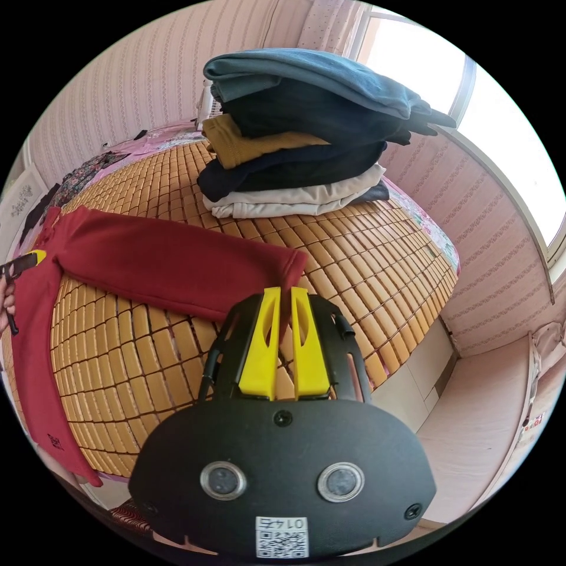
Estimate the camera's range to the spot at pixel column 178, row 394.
119 millimeters.
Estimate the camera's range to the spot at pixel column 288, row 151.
163 millimeters.
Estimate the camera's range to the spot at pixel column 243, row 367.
66 millimeters.
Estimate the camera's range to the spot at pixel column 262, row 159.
161 millimeters.
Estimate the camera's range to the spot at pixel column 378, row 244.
250 millimeters.
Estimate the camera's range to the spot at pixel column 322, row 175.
205 millimeters.
